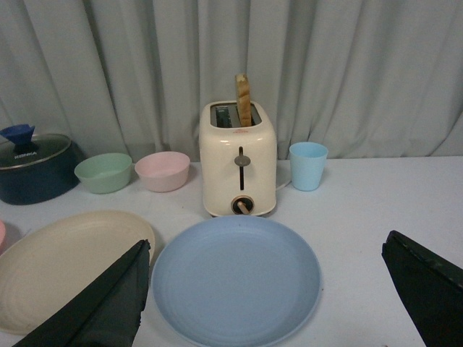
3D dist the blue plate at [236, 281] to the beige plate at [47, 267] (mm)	284
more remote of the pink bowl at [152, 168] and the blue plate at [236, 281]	pink bowl
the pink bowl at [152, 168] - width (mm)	110
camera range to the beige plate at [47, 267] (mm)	426
